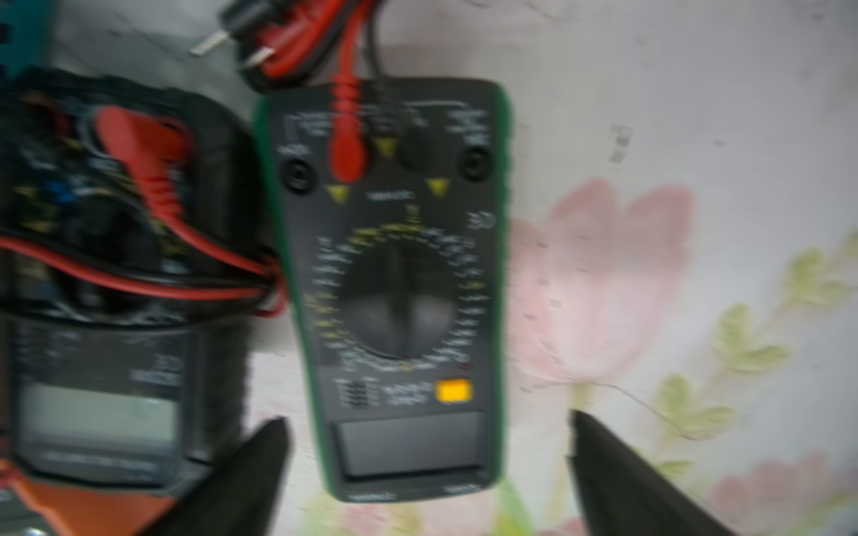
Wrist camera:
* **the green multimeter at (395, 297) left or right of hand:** Left.
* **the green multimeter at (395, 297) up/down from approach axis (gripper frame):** 3 centimetres up.
